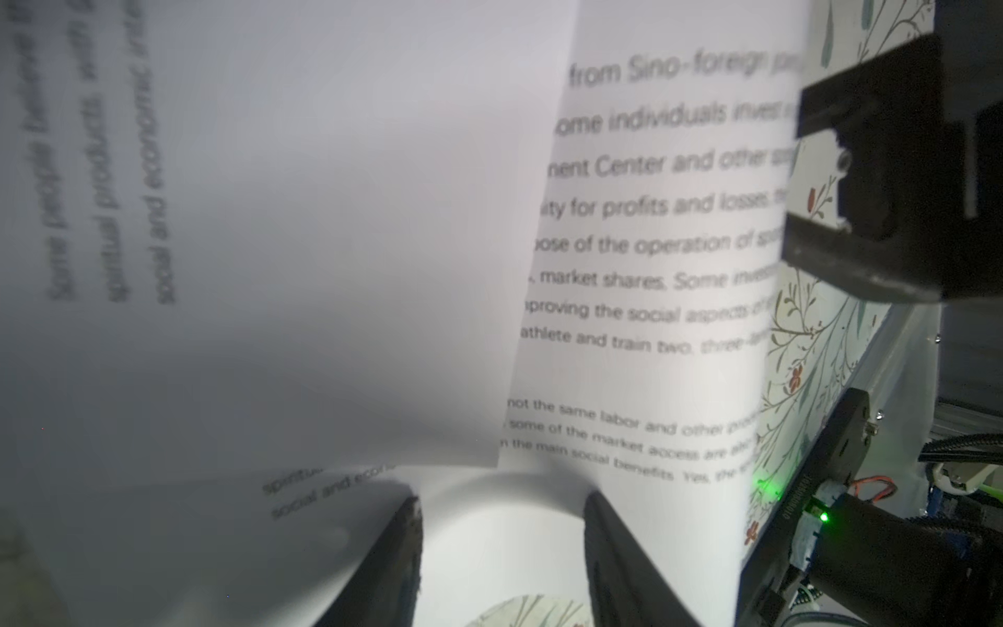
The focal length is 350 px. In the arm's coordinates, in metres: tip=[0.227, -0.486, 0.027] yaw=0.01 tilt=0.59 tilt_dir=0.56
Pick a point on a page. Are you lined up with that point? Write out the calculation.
Page: at (273, 177)
Where the gripper would land: (477, 489)
Error right in the image ≈ -0.044 m
Error up in the image ≈ 0.078 m
Image right, in the arm's axes = (cos(yaw), sin(yaw)) = (cos(0.01), sin(0.01)) = (1.000, 0.010)
Image up, in the arm's axes = (-sin(yaw), cos(yaw)) = (-0.010, 1.000)
Move = error right × image right + error up × image up = -0.044 × (1.000, 0.010) + 0.078 × (-0.010, 1.000) = (-0.045, 0.078) m
New position = tip + move = (0.227, -0.486) + (-0.045, 0.078) = (0.182, -0.408) m
Length of the move = √((-0.045)² + 0.078²) = 0.090 m
Lined up (within 0.02 m)? 0.090 ≥ 0.02, so no
